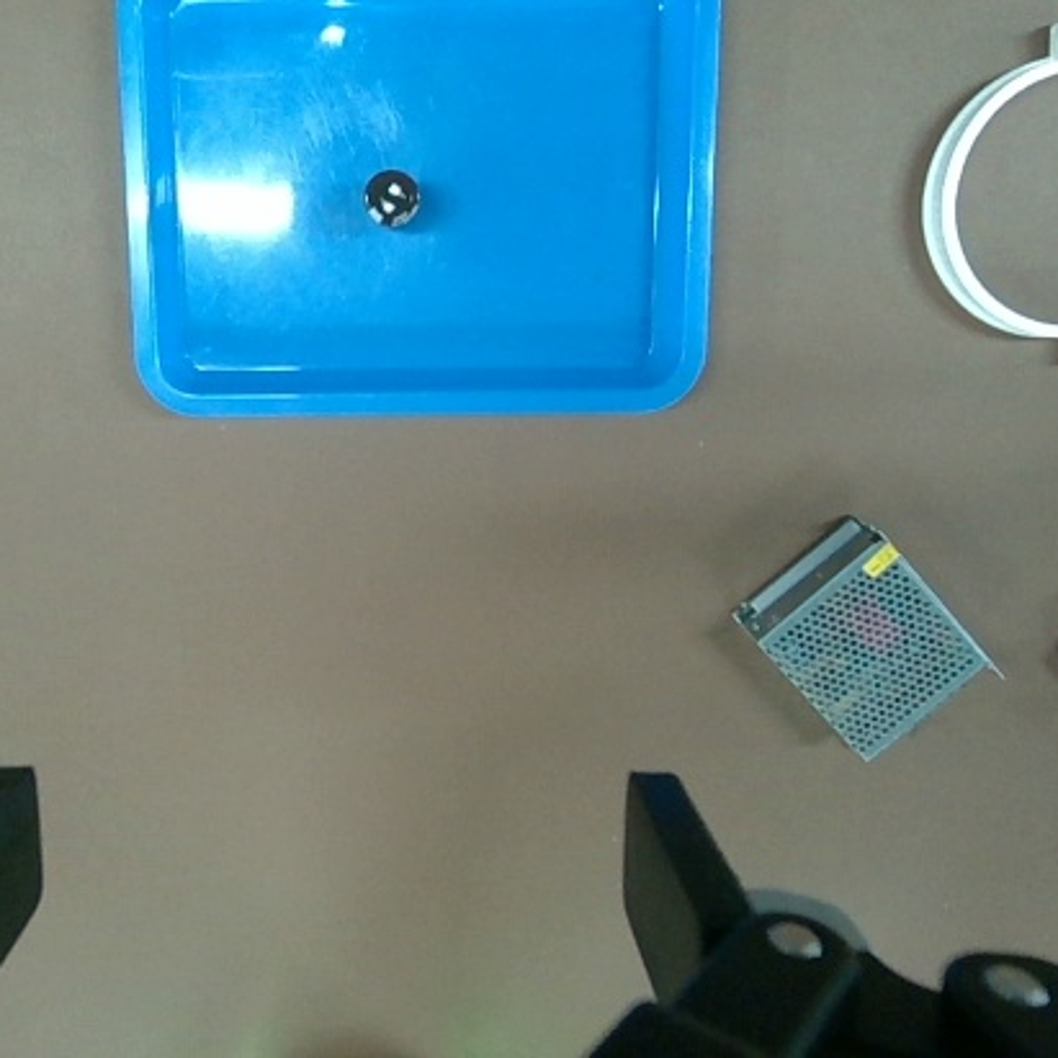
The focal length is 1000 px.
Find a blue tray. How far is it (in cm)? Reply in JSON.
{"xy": [678, 212], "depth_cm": 57.6}
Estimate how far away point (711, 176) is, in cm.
56.7
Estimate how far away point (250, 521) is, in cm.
63.0
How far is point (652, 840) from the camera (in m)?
0.133
